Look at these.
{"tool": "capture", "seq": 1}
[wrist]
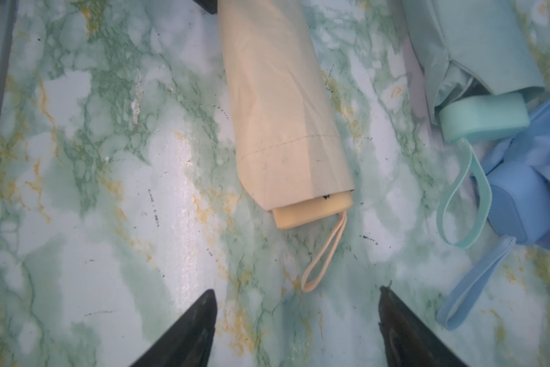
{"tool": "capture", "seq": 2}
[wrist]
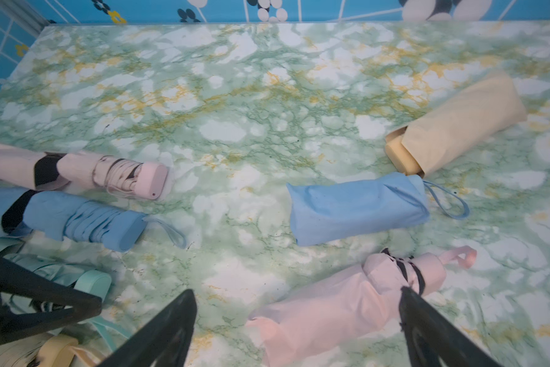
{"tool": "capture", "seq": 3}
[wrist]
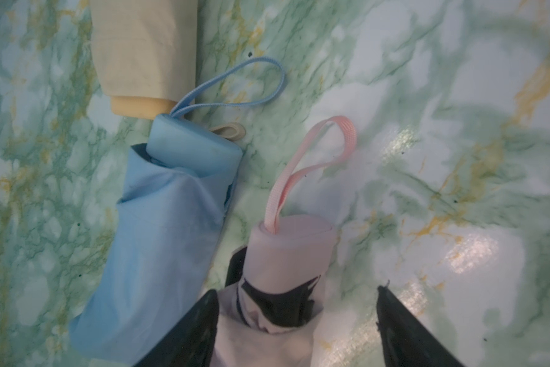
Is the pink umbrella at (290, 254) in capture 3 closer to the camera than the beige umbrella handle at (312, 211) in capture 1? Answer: yes
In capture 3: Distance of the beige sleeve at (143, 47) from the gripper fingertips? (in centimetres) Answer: around 15.5 centimetres
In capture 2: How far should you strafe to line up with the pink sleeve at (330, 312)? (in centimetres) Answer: 3.7 centimetres right
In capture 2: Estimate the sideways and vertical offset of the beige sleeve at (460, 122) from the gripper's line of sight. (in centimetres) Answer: 21.7 centimetres right, 3.2 centimetres up
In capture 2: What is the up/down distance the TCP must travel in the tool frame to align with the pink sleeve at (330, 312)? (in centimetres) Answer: 10.9 centimetres down
